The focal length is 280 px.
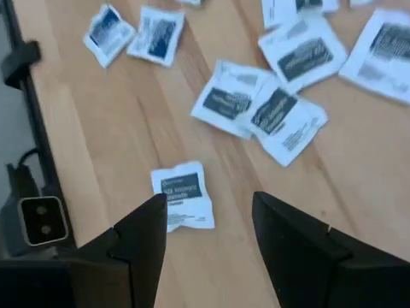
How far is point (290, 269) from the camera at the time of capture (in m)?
0.08

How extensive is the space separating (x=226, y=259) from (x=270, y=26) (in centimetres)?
18.9

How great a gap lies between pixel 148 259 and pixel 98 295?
0.03 m

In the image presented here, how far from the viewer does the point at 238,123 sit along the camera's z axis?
224 millimetres

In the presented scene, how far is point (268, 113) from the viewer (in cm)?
21.9

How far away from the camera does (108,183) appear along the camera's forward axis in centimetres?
25.6

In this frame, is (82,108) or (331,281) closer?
(331,281)

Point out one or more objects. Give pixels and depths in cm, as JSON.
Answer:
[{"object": "small flat white square packet", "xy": [183, 196], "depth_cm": 23.0}]

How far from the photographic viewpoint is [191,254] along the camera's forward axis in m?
0.23

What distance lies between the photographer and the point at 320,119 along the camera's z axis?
21.0 cm

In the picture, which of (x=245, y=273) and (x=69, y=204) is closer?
(x=245, y=273)

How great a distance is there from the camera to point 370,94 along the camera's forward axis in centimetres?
20.4

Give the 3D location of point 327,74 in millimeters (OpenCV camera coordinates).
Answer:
(90, -59, 212)

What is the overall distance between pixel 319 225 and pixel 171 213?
0.549 feet

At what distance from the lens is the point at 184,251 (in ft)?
0.75

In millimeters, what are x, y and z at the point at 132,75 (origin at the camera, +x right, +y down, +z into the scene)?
(-71, -75, 261)

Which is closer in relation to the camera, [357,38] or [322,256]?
[322,256]

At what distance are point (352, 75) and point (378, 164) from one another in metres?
0.07
